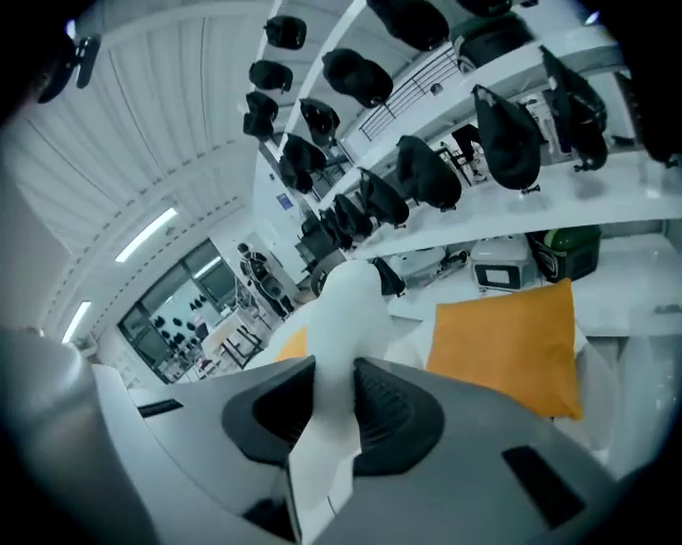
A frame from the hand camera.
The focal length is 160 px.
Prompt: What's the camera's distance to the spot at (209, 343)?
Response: 1.74m

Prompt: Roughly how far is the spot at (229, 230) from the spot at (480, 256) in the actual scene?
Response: 4.08m

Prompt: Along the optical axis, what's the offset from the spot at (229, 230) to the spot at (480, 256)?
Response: -2.51m

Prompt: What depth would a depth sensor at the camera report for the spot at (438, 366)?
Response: 0.47m

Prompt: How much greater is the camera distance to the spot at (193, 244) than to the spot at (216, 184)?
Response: 0.52m

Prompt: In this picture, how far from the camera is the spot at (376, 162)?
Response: 0.49m

